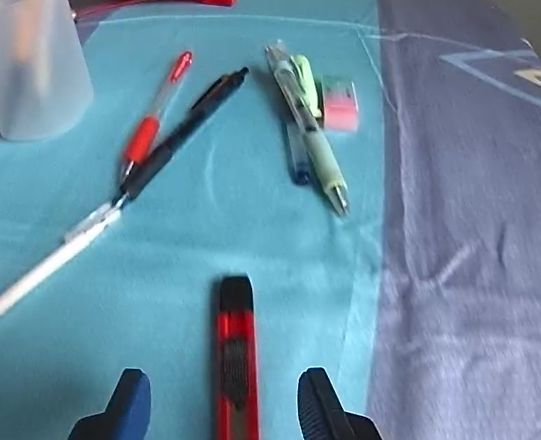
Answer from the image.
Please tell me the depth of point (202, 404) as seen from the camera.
Depth: 14.1 cm.
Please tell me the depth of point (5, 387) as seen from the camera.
Depth: 14.1 cm.
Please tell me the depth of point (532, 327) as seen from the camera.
Depth: 15.7 cm.
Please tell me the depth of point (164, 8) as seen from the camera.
Depth: 37.1 cm.
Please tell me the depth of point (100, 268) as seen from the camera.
Depth: 17.9 cm.
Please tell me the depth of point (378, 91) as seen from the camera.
Depth: 26.9 cm.
